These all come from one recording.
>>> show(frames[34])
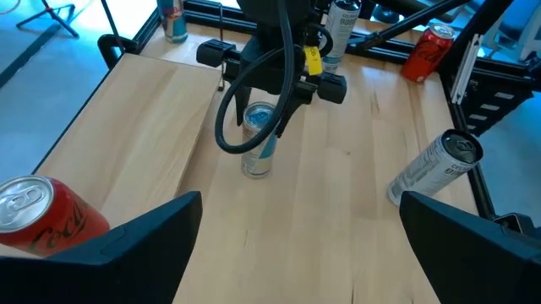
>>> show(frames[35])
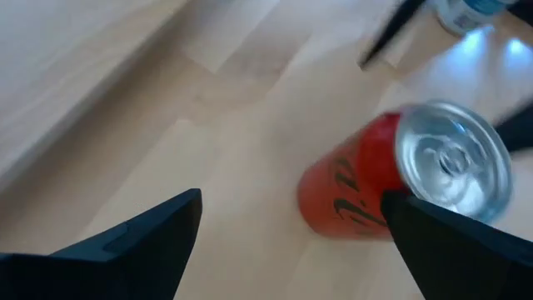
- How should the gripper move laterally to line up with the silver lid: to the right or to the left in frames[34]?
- left
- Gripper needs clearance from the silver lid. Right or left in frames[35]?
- left
